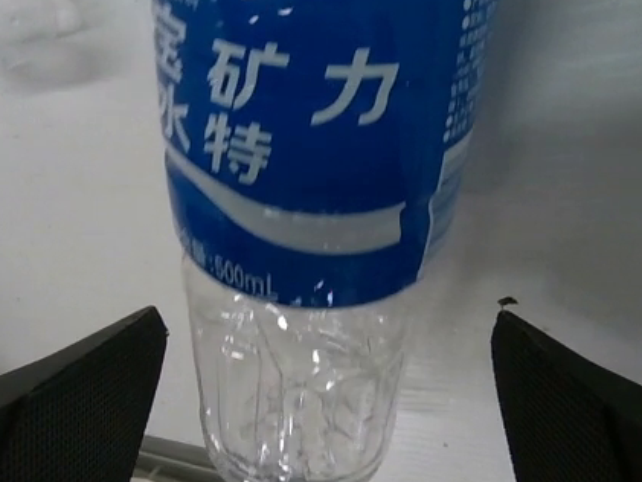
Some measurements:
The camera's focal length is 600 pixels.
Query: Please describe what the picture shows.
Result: The picture shows a clear plastic bottle with a blue label against a pale surface, with two dark gripper fingers at the lower left and right edges.
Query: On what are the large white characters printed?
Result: On the blue label.
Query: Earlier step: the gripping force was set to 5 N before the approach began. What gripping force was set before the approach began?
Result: 5 N.
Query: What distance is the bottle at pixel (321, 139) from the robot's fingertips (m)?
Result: 0.06 metres
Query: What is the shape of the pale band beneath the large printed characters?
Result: It is a curved, swoosh-like stripe.
